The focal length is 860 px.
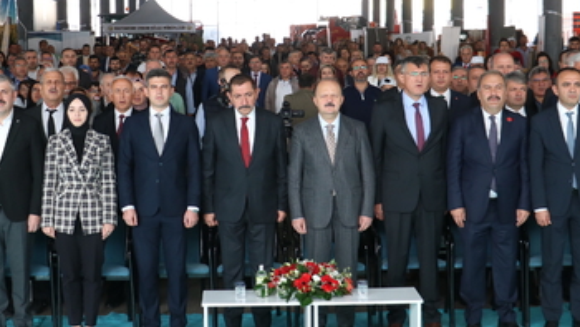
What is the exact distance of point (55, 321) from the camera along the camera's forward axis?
5.79 m

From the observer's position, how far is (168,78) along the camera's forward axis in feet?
18.0

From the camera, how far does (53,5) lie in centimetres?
2491

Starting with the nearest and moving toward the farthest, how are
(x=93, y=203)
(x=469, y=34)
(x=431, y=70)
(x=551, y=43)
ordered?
(x=93, y=203) → (x=431, y=70) → (x=551, y=43) → (x=469, y=34)

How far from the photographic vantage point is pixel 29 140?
5.44m

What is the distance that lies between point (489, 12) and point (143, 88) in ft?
66.8

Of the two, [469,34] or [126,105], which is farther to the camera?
[469,34]

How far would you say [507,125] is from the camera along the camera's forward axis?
564cm

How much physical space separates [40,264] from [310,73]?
13.4 ft

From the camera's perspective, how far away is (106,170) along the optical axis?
5.46 m

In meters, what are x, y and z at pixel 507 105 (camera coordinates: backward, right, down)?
(-5.98, 1.49, -0.40)

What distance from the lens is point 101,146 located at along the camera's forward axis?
17.7ft

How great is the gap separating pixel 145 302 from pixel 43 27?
2067 cm

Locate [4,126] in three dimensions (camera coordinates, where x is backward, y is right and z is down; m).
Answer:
(-5.47, -1.84, -0.23)

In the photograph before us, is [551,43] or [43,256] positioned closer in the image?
[43,256]

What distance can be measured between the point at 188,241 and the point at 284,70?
3611mm

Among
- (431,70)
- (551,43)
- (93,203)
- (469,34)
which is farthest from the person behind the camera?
(469,34)

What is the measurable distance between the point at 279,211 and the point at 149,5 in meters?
16.4

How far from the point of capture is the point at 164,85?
5.46 m

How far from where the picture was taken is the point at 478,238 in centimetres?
574

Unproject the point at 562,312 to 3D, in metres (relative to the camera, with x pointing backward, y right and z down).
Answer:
(-6.13, 1.88, 1.03)

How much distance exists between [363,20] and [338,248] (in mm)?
23649
